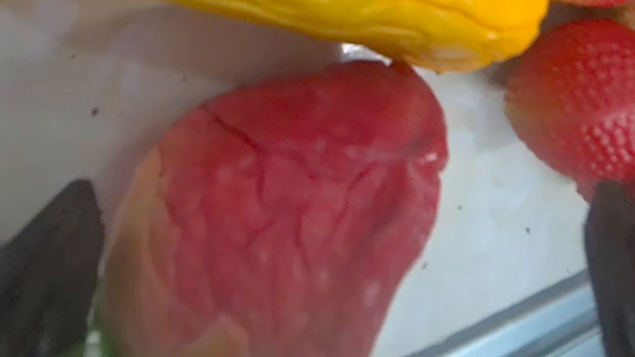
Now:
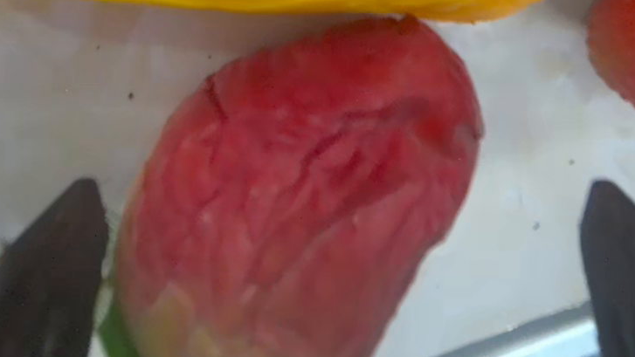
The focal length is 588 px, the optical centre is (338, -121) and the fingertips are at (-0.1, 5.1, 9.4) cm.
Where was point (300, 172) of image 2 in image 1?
[343, 204]
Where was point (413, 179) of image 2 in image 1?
[409, 213]
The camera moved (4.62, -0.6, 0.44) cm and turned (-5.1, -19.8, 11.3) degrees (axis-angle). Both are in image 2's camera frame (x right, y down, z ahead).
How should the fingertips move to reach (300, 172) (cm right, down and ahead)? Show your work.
Same point in image 1: (343, 204)
Lens distortion: small
Without the rotation = (343, 204) rotated by (5.1, 19.8, -11.3) degrees = (612, 134)
Shift in x = 612 - 300 = 312 px
Pixels from centre = 612 - 338 = 274 px
Depth = (focal length × move right - pixels from centre × move ahead) / shift = (588 × 4.62 - 274 × 0.44) / 312 = (2716.56 - 120.56) / 312 = 2596 / 312 = 8.3 cm
Right of the camera ≈ -0.5 cm
Down from the camera ≈ 3.9 cm
From the fingertips = (right, down, depth) - fingertips = (-0.5, 3.9, 8.3) - (-0.1, 5.1, 9.4) = (-0.4, -1.2, -1.1) cm
Would closing now pinch that exact spot? maybe
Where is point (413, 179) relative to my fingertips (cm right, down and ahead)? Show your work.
Same point in image 1: (409, 213)
Lens distortion: small
Without the rotation = (409, 213) rotated by (5.1, 19.8, -11.3) degrees = (691, 142)
Shift in x = 691 - 413 = 278 px
Pixels from centre = 691 - 338 = 353 px
Depth = (focal length × move right - pixels from centre × move ahead) / shift = (588 × 4.62 - 353 × 0.44) / 278 = (2716.56 - 155.32) / 278 = 2561.24 / 278 = 9.2 cm
Right of the camera ≈ 1.2 cm
Down from the camera ≈ 4.4 cm
From the fingertips = (right, down, depth) - fingertips = (1.2, 4.4, 9.2) - (-0.1, 5.1, 9.4) = (1.3, -0.7, -0.2) cm
Would closing now pinch that exact spot? yes
